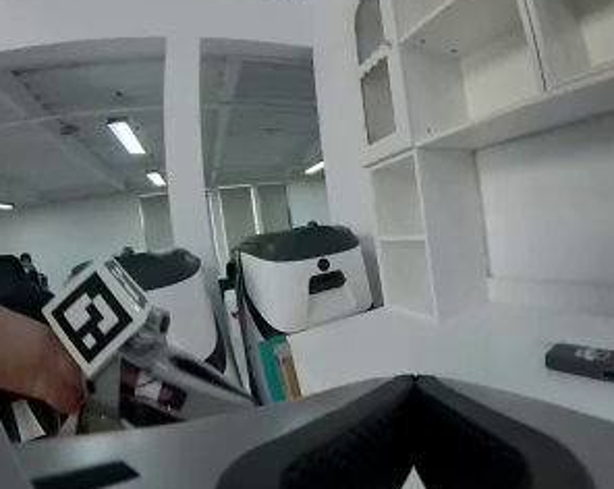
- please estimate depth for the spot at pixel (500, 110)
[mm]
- It's about 507 mm away.
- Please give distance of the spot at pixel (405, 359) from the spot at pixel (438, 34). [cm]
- Looks like 87.5 cm.
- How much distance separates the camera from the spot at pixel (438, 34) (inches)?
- It's roughly 28.2 in from the lens.
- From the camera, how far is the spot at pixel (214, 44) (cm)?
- Its depth is about 199.4 cm.
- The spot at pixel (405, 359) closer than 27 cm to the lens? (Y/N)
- N
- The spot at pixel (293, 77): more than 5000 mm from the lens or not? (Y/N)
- N
